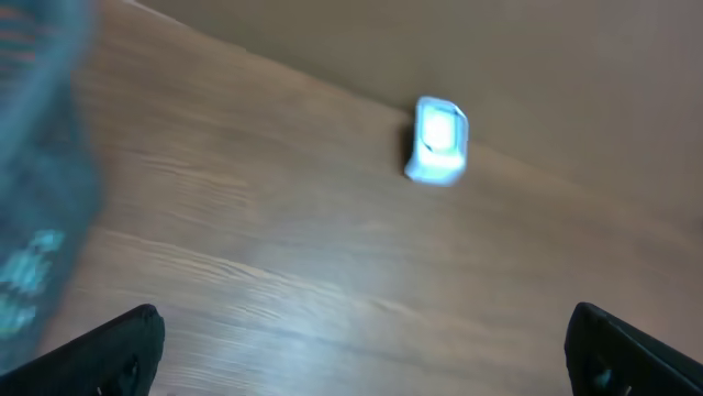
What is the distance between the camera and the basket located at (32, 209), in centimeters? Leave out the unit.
26.7
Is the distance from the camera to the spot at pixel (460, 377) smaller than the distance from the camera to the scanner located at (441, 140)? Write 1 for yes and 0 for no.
1
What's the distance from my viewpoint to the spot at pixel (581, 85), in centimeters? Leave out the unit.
59.2
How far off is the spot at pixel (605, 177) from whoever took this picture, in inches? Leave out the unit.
30.6
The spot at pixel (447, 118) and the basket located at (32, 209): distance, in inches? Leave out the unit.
22.0
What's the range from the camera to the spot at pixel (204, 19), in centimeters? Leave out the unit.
63.0
